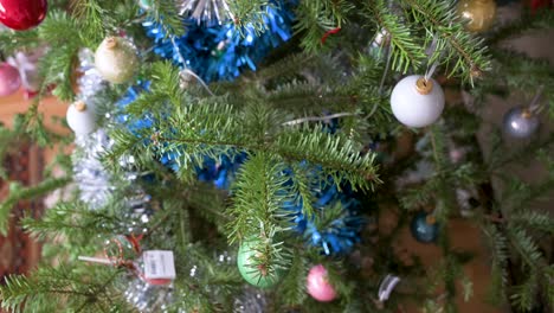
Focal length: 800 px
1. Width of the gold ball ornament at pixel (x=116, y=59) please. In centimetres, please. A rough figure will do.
My estimate is 6cm.
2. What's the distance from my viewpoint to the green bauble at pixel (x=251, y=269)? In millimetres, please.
I'd say 922mm.
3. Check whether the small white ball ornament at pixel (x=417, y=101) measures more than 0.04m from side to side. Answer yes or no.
yes
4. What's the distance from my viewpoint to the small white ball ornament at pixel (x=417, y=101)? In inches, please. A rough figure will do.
Around 36in.
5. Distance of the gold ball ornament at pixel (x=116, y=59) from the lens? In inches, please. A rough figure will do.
The depth is 41in.
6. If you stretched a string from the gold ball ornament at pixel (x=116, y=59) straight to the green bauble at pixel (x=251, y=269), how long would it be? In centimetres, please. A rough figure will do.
33cm
